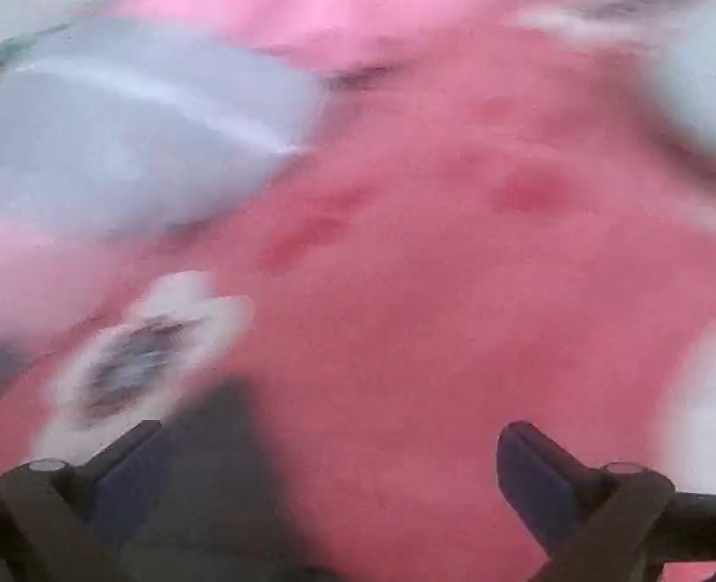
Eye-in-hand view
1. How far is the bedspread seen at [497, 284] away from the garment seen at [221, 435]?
Approximately 189mm.
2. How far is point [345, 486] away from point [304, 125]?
Approximately 461mm.
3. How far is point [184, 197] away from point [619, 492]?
Approximately 611mm.
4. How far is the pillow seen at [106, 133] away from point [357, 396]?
Approximately 396mm.
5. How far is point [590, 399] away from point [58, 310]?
Approximately 555mm.
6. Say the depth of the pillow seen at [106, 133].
Approximately 595mm.
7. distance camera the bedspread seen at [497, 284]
Approximately 368mm.
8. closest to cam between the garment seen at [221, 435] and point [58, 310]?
The garment seen at [221, 435].
